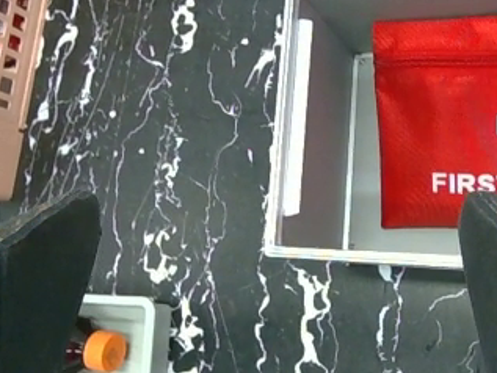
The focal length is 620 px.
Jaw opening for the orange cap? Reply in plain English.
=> About 31 millimeters across.
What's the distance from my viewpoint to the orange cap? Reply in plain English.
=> Approximately 448 millimeters.
